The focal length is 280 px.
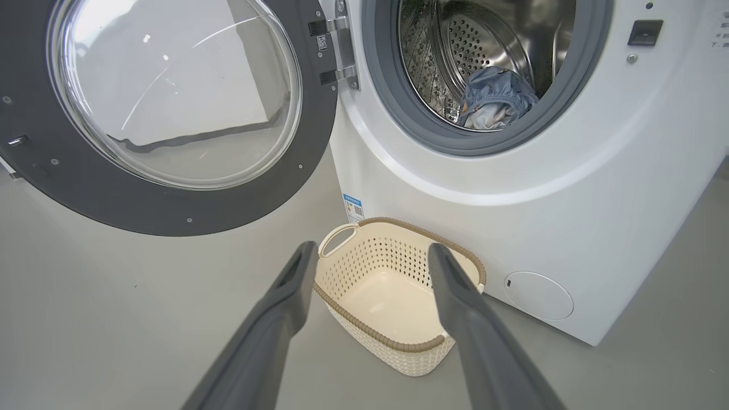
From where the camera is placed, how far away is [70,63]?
27.6 centimetres

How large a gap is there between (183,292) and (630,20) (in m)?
0.888

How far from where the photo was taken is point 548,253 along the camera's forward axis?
0.390 metres

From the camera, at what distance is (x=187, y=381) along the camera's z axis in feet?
1.608

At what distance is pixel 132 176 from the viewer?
353mm

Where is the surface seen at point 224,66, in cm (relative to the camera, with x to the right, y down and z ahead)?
(-18.7, -18.3, 36.9)

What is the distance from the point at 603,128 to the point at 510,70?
20.7 cm

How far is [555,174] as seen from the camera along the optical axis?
0.343 m

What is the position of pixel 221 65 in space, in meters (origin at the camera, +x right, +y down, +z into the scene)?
(-0.190, -0.184, 0.367)

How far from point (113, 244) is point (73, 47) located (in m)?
0.863

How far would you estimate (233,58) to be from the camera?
37.2 cm

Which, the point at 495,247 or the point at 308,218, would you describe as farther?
the point at 308,218

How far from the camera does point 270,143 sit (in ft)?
1.453

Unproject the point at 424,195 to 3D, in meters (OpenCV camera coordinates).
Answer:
(0.106, -0.016, 0.499)

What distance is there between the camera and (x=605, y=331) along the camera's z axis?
0.389m

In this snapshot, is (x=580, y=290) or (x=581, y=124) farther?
(x=580, y=290)

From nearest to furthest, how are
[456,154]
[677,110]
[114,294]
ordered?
[677,110], [456,154], [114,294]

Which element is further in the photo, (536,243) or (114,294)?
(114,294)

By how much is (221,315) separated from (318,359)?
0.256 m

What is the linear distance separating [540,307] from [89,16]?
692 mm

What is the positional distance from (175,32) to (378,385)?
0.559 m

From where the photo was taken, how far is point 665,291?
1.602 feet

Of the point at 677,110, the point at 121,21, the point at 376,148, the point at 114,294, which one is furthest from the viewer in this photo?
the point at 114,294
